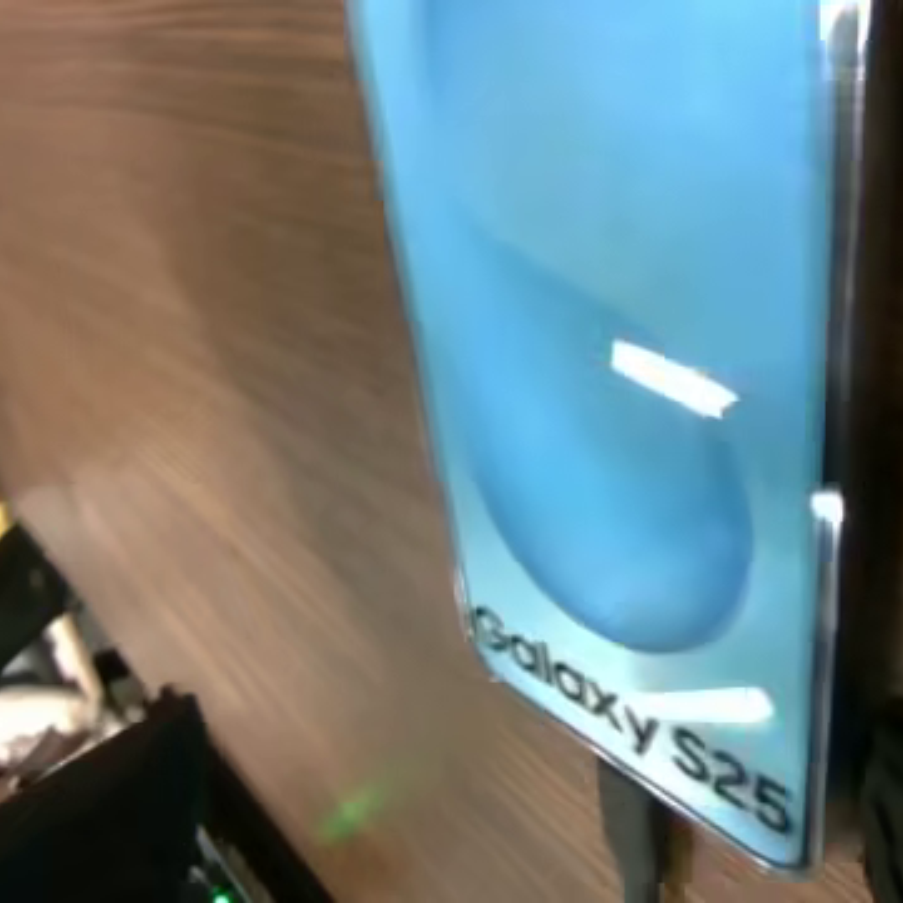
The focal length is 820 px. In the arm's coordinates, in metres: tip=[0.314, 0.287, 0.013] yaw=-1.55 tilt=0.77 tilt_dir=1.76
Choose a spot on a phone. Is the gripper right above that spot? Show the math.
Phone: pixel (620, 136)
Going straight down, the gripper lands at: (641, 657)
Gap right in the picture ≈ -0.008 m
Gap up in the picture ≈ 0.064 m
Picture right, in the arm's axes = (cos(yaw), sin(yaw)) = (cos(-1.55), sin(-1.55)) = (0.021, -1.000)
Picture up, in the arm's axes = (-sin(yaw), cos(yaw)) = (1.000, 0.021)
Move = gap right × picture right + gap up × picture up = -0.008 × (0.021, -1.000) + 0.064 × (1.000, 0.021) = (0.064, 0.009) m
Target = tip + move = (0.314, 0.287) + (0.064, 0.009) = (0.378, 0.296) m
Length of the move = √(0.064² + 0.009²) = 0.065 m
Lined up (within 0.02 m)? 0.065 ≥ 0.02, so no
